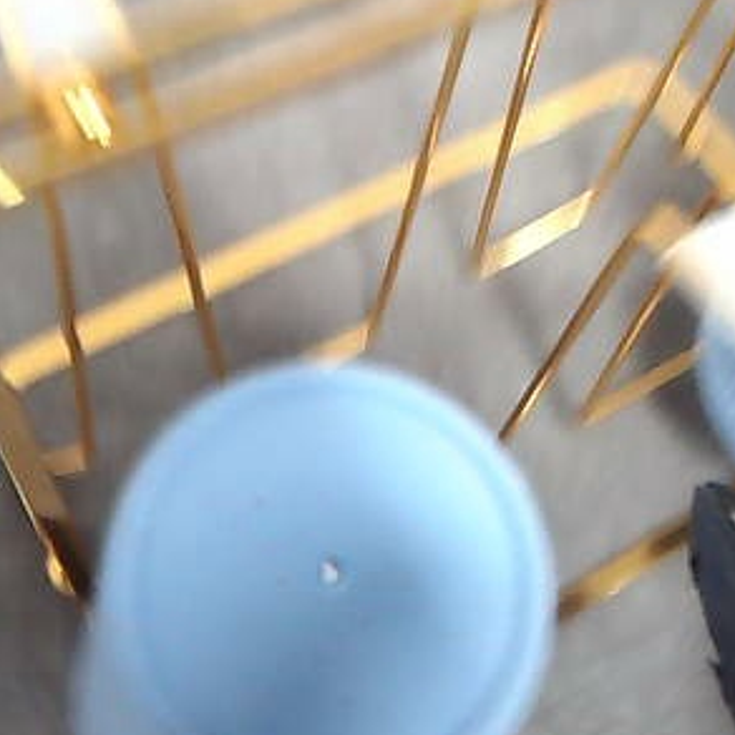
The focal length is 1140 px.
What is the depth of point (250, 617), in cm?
14.1
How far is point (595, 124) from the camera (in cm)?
37.0
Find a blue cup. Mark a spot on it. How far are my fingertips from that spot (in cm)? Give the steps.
Where the fingertips would meet: pixel (345, 525), depth ≈ 12.3 cm
Blue cup: pixel (313, 653), depth ≈ 14.0 cm
Forward = object depth - fingertip depth = 14.0 - 12.3 = 1.7 cm
Right of the fingertips ≈ -0.4 cm
Down from the fingertips ≈ 2.0 cm
Distance = √(forward² + right² + down²) = √(1.7² + (-0.4)² + 2.0²) = 2.7 cm
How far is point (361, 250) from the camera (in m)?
0.340
